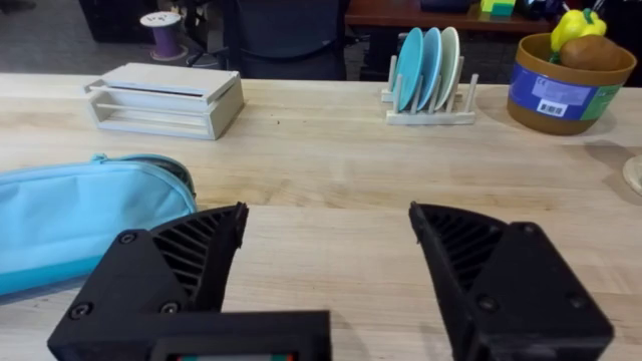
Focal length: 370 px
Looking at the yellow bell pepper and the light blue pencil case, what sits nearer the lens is the light blue pencil case.
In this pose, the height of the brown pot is 9.6 cm.
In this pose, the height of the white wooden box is 5.1 cm.
